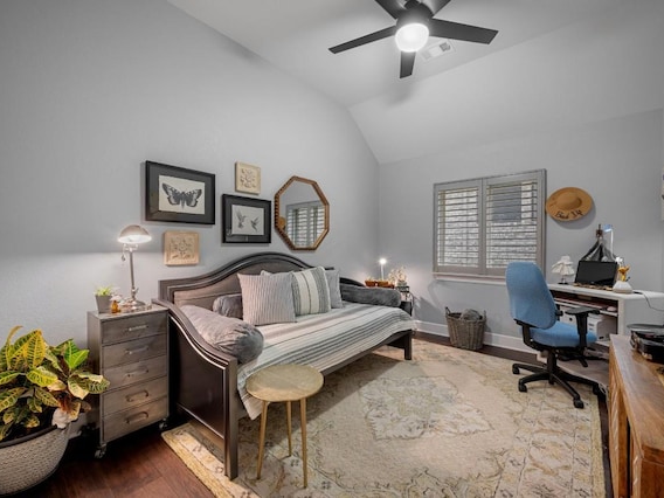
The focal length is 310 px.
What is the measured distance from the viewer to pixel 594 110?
9.99ft

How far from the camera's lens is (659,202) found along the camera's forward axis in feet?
9.12

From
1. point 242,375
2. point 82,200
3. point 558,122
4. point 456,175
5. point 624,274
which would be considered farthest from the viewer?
point 456,175

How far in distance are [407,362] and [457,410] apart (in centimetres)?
94

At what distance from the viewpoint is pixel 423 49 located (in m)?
2.97

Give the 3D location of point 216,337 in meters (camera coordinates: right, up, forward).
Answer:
(-0.67, -0.52, 1.82)

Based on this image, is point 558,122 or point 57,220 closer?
point 57,220

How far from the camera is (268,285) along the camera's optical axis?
269 centimetres

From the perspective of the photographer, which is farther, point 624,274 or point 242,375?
point 624,274

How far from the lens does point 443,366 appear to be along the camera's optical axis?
3081mm

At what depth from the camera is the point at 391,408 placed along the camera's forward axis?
7.58 feet

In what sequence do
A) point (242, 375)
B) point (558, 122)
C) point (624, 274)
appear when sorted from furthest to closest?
point (558, 122) > point (624, 274) > point (242, 375)

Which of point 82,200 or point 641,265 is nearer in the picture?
point 82,200

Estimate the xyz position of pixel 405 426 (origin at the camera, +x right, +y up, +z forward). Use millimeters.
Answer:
(507, -1219, 2085)

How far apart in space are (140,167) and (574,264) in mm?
4232

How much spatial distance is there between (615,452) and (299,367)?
5.30ft

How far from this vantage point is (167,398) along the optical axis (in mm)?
2105

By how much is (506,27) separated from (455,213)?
208cm

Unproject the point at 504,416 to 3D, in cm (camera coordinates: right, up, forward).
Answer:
(125, -121, 216)

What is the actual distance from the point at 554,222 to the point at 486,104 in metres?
1.55

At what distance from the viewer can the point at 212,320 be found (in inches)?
80.2

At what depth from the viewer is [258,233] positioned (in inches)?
126

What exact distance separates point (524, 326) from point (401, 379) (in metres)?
1.15
